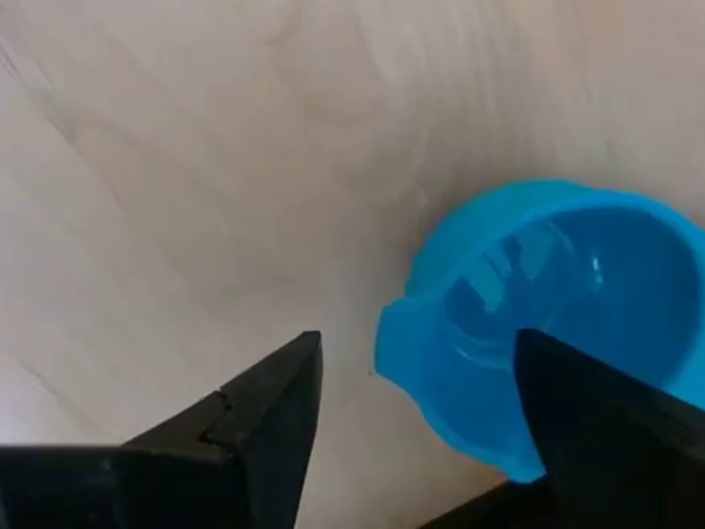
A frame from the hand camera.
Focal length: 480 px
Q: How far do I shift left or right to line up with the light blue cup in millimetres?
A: right 39
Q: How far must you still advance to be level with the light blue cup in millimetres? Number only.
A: 20
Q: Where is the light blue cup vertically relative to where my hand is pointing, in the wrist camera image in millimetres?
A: up 15
